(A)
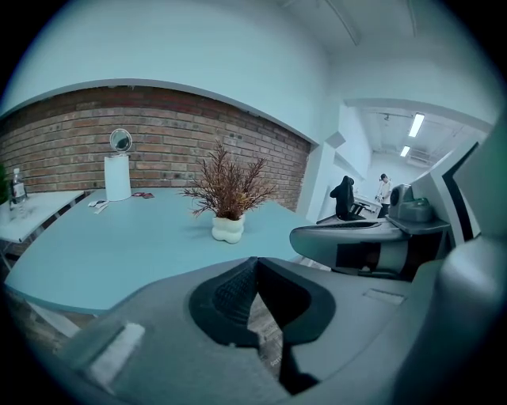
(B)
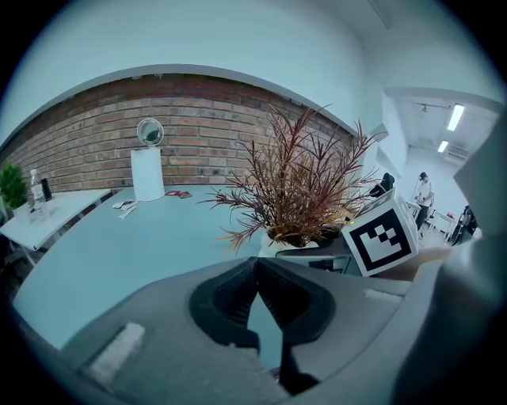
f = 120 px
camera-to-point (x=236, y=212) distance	43cm.
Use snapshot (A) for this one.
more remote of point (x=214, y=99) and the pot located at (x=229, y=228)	Point (x=214, y=99).
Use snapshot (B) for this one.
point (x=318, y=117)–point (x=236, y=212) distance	105cm.
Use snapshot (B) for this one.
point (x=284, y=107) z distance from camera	71cm.
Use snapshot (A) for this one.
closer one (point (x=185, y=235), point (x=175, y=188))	Point (x=185, y=235).
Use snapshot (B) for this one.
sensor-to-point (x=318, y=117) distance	83cm.
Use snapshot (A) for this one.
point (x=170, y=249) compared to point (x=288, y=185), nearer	Point (x=170, y=249).
